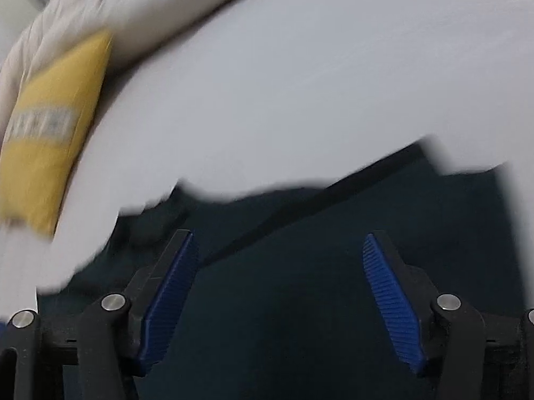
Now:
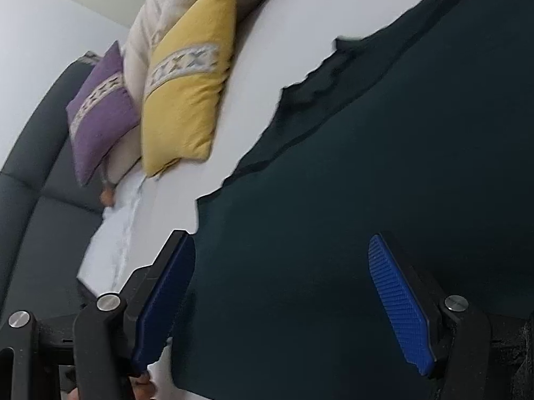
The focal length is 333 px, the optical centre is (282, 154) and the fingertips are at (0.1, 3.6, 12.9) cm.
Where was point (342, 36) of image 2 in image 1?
[185, 179]
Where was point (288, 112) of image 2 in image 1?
[120, 245]
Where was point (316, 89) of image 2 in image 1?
[149, 233]
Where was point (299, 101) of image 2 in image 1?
[134, 236]
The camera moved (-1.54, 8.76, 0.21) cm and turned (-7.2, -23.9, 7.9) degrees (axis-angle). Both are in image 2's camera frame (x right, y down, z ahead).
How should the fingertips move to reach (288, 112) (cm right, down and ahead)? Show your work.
In image 1: (120, 245)
Lens distortion: too large to triangulate
Estimated depth: about 25.7 cm
Right of the camera = (x - centre x) * depth / focal length = (288 - 282) * 25.7 / 333 = 0.5 cm
Down from the camera = (y - centre y) * depth / focal length = (112 - 154) * 25.7 / 333 = -3.2 cm
Offset = (right, down, depth) - fingertips = (0.5, -3.2, 25.7) - (0.1, 3.6, 12.9) = (0.4, -6.8, 12.8) cm
Between the fingers? no
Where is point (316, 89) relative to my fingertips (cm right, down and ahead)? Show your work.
In image 1: (149, 233)
Lens distortion: too large to triangulate
Estimated depth: about 23.7 cm
Right of the camera = (x - centre x) * depth / focal length = (316 - 282) * 23.7 / 333 = 2.4 cm
Down from the camera = (y - centre y) * depth / focal length = (89 - 154) * 23.7 / 333 = -4.6 cm
Offset = (right, down, depth) - fingertips = (2.4, -4.6, 23.7) - (0.1, 3.6, 12.9) = (2.3, -8.2, 10.8) cm
Between the fingers? no
